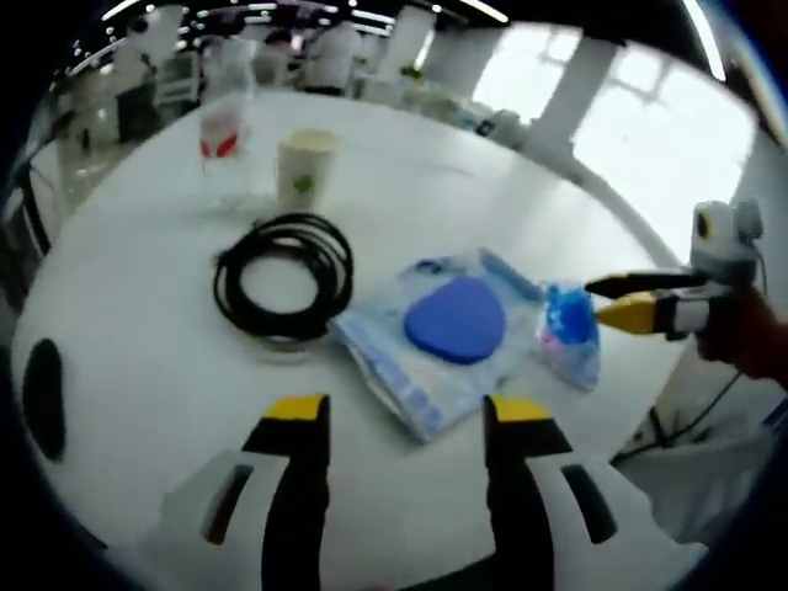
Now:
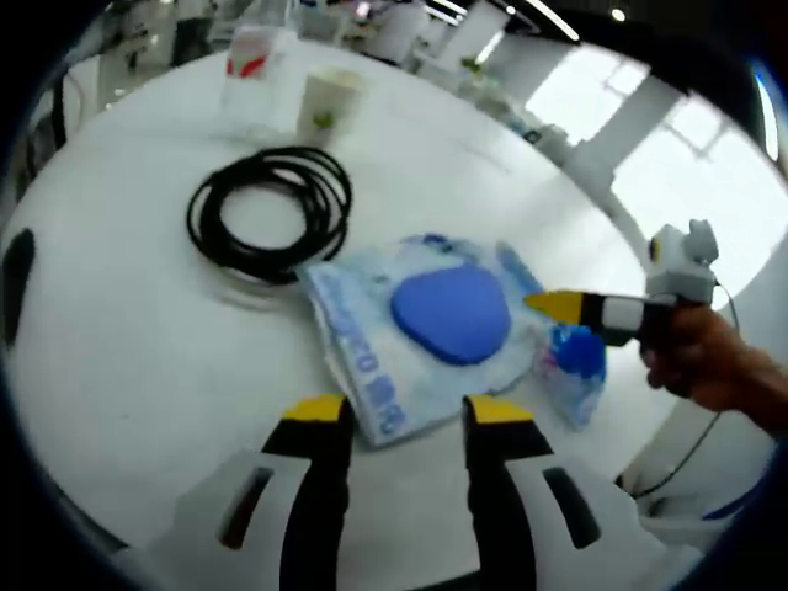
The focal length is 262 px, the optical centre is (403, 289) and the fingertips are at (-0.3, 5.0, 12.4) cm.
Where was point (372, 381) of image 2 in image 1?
[409, 393]
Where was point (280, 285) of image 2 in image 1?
[310, 339]
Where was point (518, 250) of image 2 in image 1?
[499, 251]
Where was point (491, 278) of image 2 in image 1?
[480, 283]
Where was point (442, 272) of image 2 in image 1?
[438, 291]
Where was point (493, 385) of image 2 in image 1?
[502, 373]
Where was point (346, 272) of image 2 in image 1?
[363, 314]
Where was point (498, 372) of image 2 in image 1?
[504, 360]
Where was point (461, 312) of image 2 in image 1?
[462, 320]
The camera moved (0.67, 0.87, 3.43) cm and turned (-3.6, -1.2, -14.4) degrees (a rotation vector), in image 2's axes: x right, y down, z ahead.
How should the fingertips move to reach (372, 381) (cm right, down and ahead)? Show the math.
In image 1: (409, 393)
Lens distortion: small
Corrected for the turn = (409, 393) rotated by (3.6, 1.2, 14.4) degrees = (391, 373)
Parallax in x = 391 - 372 = 19 px
Pixels from centre = 391 - 403 = -12 px
Depth = (focal length * move right - pixels from centre * move ahead) / parallax = (262 * 0.67 - (-12) * 3.43) / 19 = (175.54 - (-41.16)) / 19 = 216.7 / 19 = 11.4 cm
Right of the camera: about -1.4 cm
Down from the camera: about 4.2 cm
Offset = (right, down, depth) - fingertips = (-1.4, 4.2, 11.4) - (-0.3, 5.0, 12.4) = (-1.1, -0.8, -1.0) cm
Between the fingers? yes
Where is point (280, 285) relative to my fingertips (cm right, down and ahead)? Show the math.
In image 1: (310, 339)
Lens distortion: too large to triangulate
Depth by eye: about 13.5 cm
Right of the camera: about -6.9 cm
Down from the camera: about -0.2 cm
Offset = (right, down, depth) - fingertips = (-6.9, -0.2, 13.5) - (-0.3, 5.0, 12.4) = (-6.6, -5.2, 1.1) cm
Between the fingers? no
